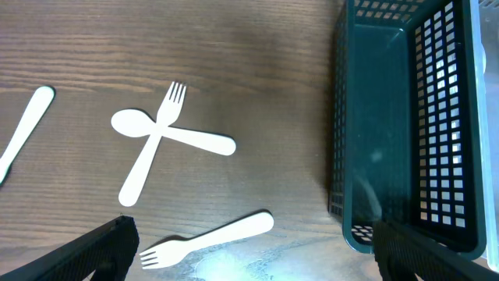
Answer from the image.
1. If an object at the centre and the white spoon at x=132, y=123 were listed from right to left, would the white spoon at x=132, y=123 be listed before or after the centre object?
After
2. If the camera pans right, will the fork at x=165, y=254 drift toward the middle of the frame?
No
